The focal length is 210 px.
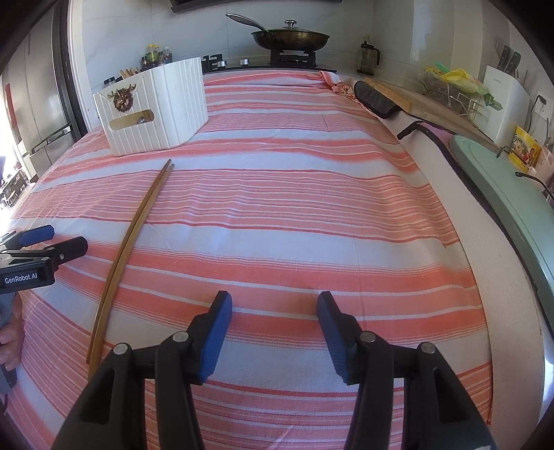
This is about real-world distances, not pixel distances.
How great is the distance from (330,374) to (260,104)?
1.449ft

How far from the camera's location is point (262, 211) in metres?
0.169

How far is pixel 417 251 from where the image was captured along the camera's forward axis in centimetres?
13.6

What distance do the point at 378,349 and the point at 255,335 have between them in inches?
2.63

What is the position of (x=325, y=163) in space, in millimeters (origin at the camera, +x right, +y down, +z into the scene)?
(55, -81, 213)

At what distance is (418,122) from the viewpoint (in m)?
0.184

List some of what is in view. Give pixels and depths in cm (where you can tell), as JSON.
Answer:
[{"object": "lid", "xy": [290, 26]}, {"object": "green board", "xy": [502, 180]}, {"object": "striped cloth", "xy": [277, 208], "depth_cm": 17.1}, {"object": "wooden board", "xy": [398, 98], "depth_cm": 23.0}]

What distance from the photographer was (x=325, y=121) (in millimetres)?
292

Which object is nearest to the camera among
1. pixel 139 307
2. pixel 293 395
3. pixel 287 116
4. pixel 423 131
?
pixel 293 395

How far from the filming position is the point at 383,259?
13.7 cm

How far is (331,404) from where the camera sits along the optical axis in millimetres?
81

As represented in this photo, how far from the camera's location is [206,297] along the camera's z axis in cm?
12.3

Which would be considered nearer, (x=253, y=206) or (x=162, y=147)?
(x=253, y=206)

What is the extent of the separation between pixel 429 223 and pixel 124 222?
277 mm

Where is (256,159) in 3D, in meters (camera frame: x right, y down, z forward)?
(-0.019, -0.087, 0.220)

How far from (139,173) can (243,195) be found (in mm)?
150

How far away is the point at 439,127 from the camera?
0.602 ft

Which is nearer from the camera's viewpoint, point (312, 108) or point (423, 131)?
point (423, 131)
